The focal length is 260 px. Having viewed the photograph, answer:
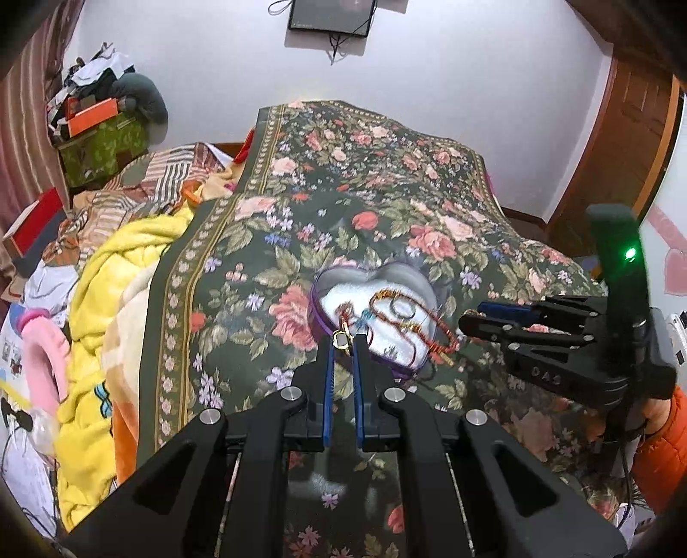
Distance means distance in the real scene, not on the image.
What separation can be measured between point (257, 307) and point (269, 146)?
0.452m

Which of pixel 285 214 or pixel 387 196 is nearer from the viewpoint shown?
pixel 285 214

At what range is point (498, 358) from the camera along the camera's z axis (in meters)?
0.212

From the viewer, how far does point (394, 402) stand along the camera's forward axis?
0.074 m

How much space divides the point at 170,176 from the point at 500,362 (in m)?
0.998

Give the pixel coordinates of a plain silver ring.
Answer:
(401, 307)

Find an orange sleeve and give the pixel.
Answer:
(661,446)

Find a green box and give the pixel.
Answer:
[102,145]

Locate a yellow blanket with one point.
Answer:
(107,300)

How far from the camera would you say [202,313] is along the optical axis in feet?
0.618

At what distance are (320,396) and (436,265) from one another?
8.25 inches

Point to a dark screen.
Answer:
[329,14]

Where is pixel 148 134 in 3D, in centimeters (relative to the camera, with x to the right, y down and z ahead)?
(-122.4, -88.0, 112.0)

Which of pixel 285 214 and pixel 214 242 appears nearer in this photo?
pixel 214 242

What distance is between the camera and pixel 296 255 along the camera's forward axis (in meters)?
0.251

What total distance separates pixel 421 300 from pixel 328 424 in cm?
15.6

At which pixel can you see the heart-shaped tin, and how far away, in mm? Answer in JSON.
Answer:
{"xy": [318, 318], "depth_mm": 178}

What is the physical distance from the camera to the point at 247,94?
112.3 cm

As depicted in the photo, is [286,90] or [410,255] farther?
[286,90]

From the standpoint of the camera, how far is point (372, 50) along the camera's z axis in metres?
1.004

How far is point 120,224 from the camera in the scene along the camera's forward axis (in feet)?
1.534

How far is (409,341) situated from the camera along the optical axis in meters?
0.178

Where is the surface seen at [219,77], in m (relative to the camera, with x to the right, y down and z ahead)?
(-0.681, -1.081, 1.007)
